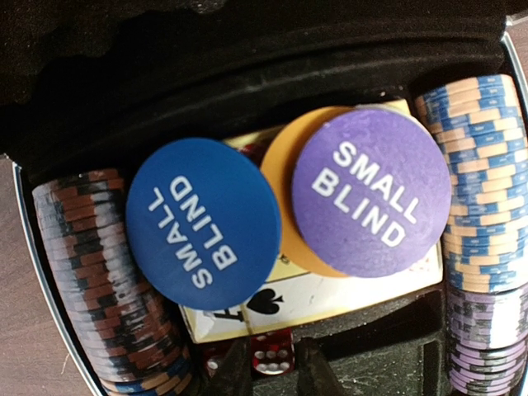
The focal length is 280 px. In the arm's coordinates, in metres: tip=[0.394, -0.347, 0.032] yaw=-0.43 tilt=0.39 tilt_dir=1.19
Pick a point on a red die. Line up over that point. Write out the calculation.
Red die: at (272, 348)
Spot straight below the gripper: (273, 350)
Gap right in the picture ≈ -0.001 m
Gap up in the picture ≈ 0.002 m
Picture right, in the arm's axes = (cos(yaw), sin(yaw)) = (cos(-0.43), sin(-0.43)) = (0.909, -0.417)
Picture up, in the arm's axes = (-sin(yaw), cos(yaw)) = (0.417, 0.909)
Move = gap right × picture right + gap up × picture up = -0.001 × (0.909, -0.417) + 0.002 × (0.417, 0.909) = (0.000, 0.002) m
Goal = tip + move = (0.394, -0.347) + (0.000, 0.002) = (0.394, -0.345) m
Distance to move = √(0.000² + 0.002²) = 0.002 m
Lined up already (within 0.02 m)? 0.002 < 0.02, so yes
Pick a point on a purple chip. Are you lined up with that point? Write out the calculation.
Purple chip: at (371, 183)
Spot straight below the gripper: (273, 350)
Gap right in the picture ≈ 0.026 m
Gap up in the picture ≈ 0.060 m
Picture right, in the arm's axes = (cos(yaw), sin(yaw)) = (cos(-0.43), sin(-0.43)) = (0.909, -0.417)
Picture up, in the arm's axes = (-sin(yaw), cos(yaw)) = (0.417, 0.909)
Move = gap right × picture right + gap up × picture up = 0.026 × (0.909, -0.417) + 0.060 × (0.417, 0.909) = (0.049, 0.044) m
Goal = tip + move = (0.394, -0.347) + (0.049, 0.044) = (0.443, -0.303) m
Distance to move = √(0.049² + 0.044²) = 0.066 m
Lined up (within 0.02 m)? 0.066 ≥ 0.02, so no
